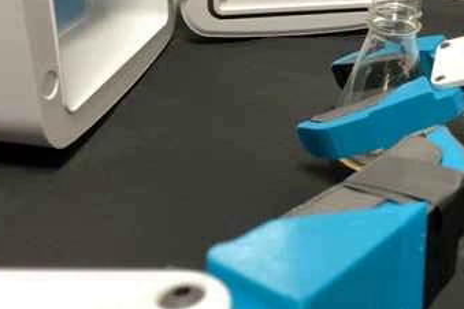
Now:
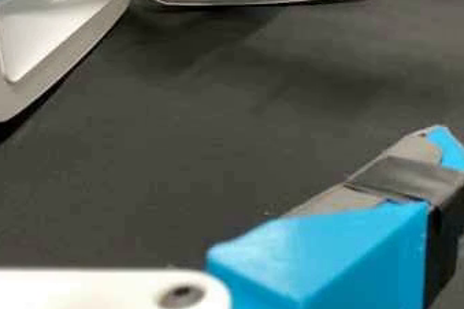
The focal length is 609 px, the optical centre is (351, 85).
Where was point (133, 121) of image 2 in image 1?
[178, 147]
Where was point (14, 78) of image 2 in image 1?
[73, 108]
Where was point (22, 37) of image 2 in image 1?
[80, 70]
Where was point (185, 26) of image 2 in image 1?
[224, 56]
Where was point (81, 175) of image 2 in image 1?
[132, 198]
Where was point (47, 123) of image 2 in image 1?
[100, 149]
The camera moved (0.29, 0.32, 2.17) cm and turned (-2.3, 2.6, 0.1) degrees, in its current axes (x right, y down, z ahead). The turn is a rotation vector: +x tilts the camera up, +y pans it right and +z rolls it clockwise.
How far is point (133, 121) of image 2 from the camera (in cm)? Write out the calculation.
In image 1: (178, 147)
Lens distortion: small
With the camera's turn undone = (178, 147) rotated by (2.3, -2.6, -0.1) degrees = (148, 123)
Shift in x = 148 − 133 = 15 px
Pixels from centre = 148 − 351 = -203 px
Depth = (focal length × move right − pixels from centre × move ahead) / shift = (609 × 0.29 − (-203) × 2.17) / 15 = (176.61 − (-440.51)) / 15 = 617.12 / 15 = 41.1 cm
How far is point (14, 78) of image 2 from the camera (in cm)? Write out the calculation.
In image 1: (73, 108)
Lens distortion: too large to triangulate
Depth ≈ 36.9 cm
